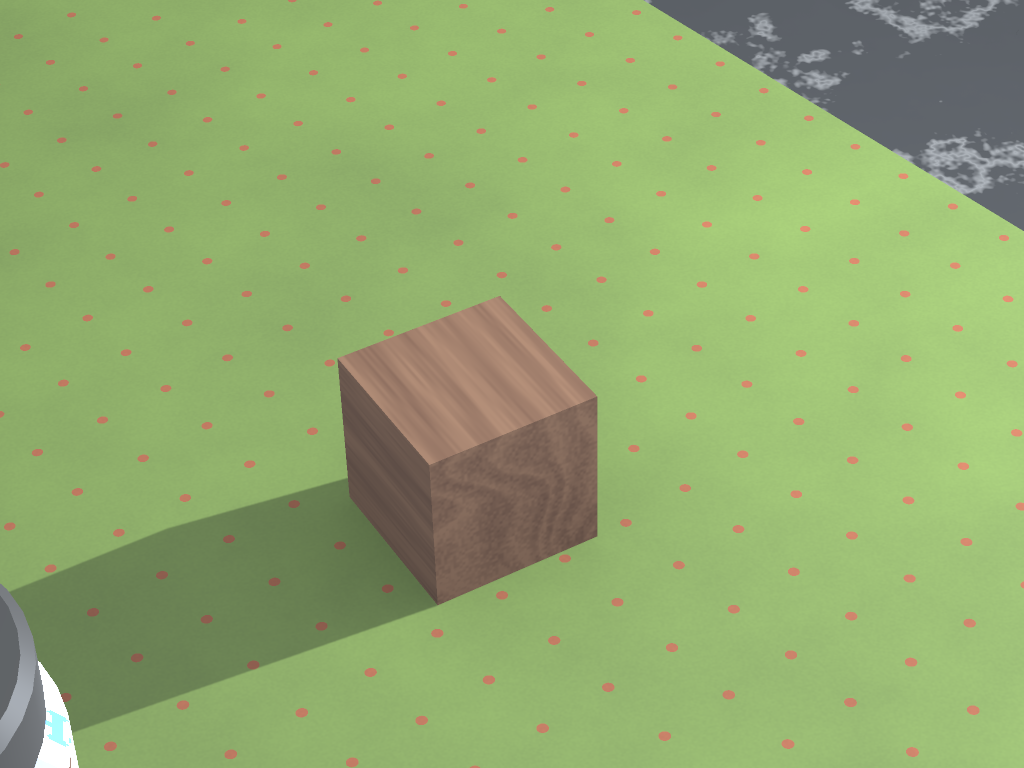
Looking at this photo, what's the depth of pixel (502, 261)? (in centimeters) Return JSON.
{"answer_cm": 60.8}
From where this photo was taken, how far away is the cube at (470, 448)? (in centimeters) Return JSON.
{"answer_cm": 49.9}
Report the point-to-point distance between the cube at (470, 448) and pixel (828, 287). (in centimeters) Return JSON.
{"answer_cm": 13.3}
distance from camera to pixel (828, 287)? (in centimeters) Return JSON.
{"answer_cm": 59.7}
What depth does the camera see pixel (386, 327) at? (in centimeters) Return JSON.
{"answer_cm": 59.0}
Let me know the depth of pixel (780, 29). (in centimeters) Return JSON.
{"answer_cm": 208.0}
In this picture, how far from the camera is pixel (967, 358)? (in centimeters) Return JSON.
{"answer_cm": 57.6}
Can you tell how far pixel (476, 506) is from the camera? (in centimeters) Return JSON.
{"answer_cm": 51.0}
